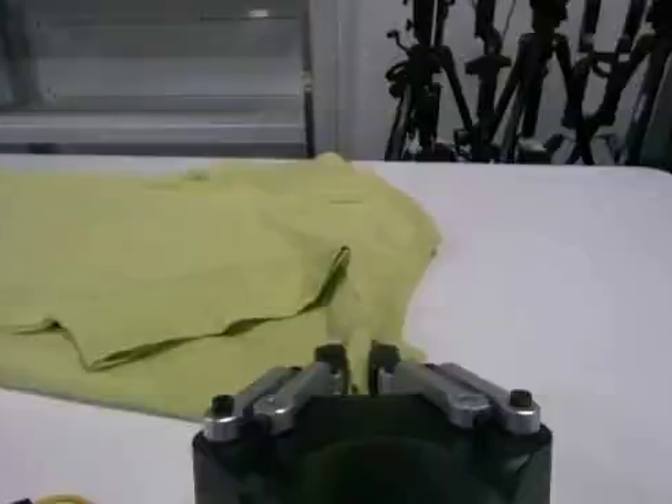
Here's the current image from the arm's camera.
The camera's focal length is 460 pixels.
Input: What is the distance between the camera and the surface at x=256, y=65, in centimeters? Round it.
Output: 133 cm.
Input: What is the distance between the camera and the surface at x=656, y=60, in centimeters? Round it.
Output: 99 cm.
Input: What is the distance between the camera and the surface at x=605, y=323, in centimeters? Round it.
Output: 24 cm.
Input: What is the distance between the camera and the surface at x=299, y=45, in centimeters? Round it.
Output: 129 cm.
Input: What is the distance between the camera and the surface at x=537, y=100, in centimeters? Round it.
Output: 108 cm.
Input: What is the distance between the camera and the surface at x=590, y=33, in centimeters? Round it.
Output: 108 cm.
